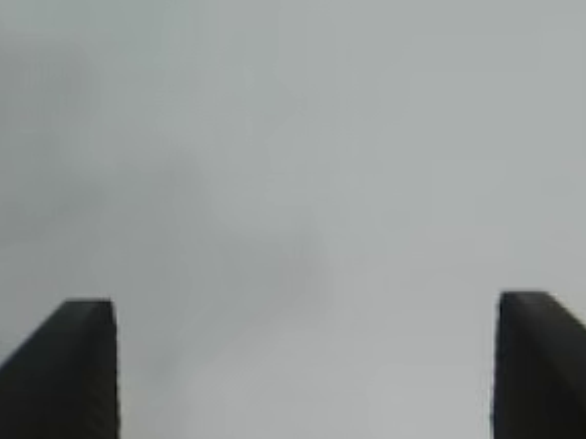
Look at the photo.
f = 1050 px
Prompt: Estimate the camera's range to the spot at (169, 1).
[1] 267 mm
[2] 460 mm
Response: [2]

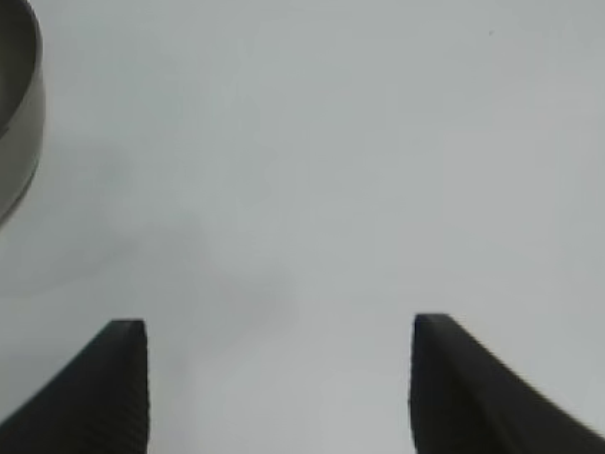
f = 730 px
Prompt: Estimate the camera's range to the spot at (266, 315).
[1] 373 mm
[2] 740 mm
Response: [1]

